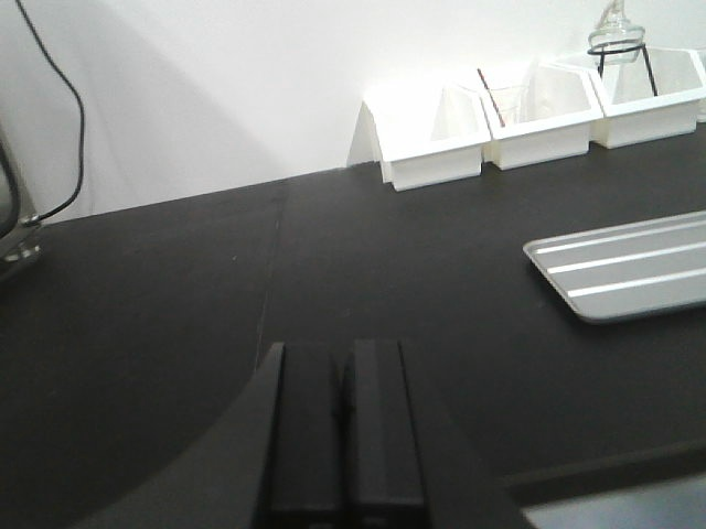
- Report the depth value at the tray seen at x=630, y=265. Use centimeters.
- 48.8 centimeters.
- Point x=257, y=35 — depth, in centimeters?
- 91.4 centimeters.
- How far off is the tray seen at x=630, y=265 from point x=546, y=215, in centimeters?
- 15.2 centimeters.
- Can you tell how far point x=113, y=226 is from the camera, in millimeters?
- 930 millimeters.
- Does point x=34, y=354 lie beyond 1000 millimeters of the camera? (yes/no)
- No.
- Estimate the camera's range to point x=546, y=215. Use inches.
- 24.8 inches.
